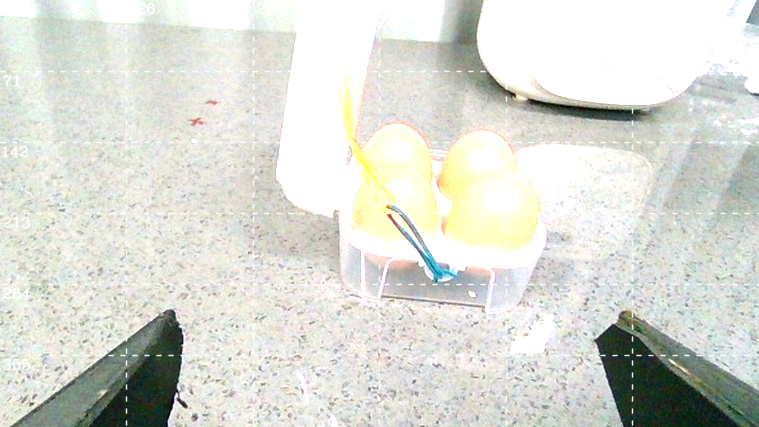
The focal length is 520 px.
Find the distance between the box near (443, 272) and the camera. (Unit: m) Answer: ~0.23 meters.
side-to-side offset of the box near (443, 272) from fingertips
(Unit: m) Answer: Right by 0.04 meters.
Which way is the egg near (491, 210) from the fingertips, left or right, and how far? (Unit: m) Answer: Right by 0.06 meters.
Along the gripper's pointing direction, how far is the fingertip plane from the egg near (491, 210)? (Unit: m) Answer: ~0.12 meters.
